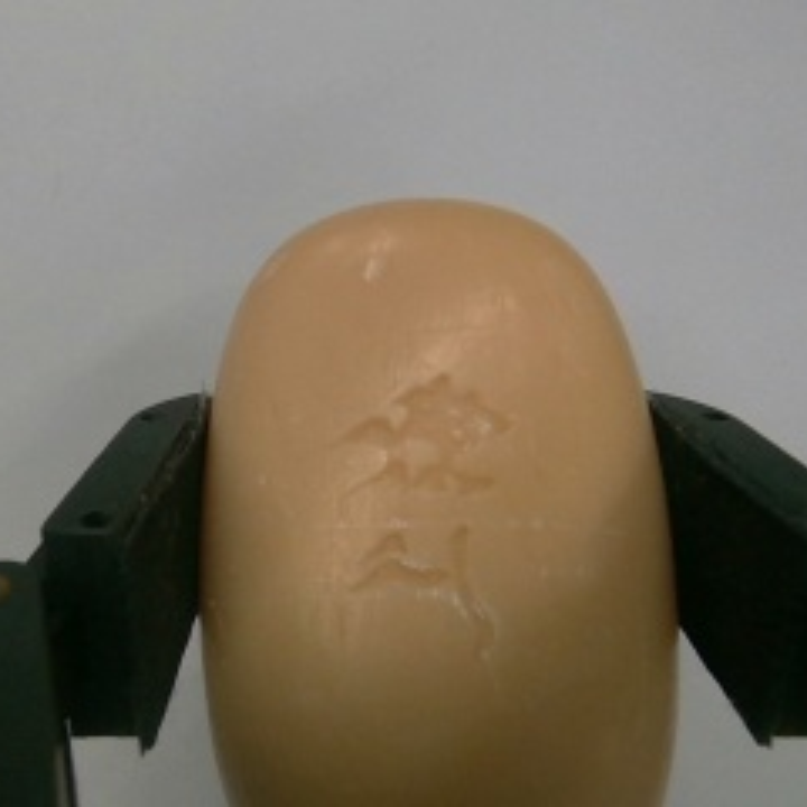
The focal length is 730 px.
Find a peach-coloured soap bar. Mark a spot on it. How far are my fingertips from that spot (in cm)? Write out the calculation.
Where the fingertips would meet: at (412, 445), depth ≈ 11.2 cm
Peach-coloured soap bar: at (442, 627), depth ≈ 7.1 cm
Ahead = object depth − fingertip depth = 7.1 − 11.2 = -4.1 cm
Right of the fingertips ≈ -0.1 cm
Down from the fingertips ≈ 1.5 cm
Total distance = √(ahead² + right² + down²) = √((-4.1)² + (-0.1)² + 1.5²) = 4.4 cm
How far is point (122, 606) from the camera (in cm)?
6.7
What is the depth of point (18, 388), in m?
0.179
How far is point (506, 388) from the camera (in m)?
0.079
